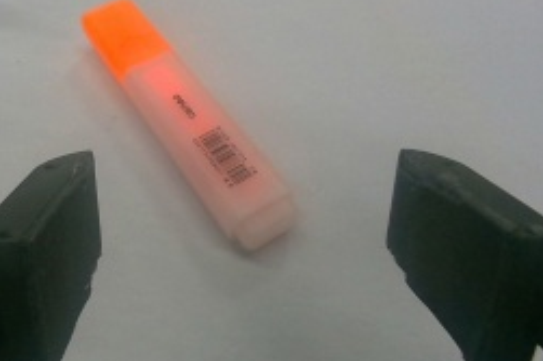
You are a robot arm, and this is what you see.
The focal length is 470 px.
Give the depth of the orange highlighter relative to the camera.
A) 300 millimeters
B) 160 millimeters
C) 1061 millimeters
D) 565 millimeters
B)
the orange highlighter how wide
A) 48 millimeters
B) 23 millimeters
B)
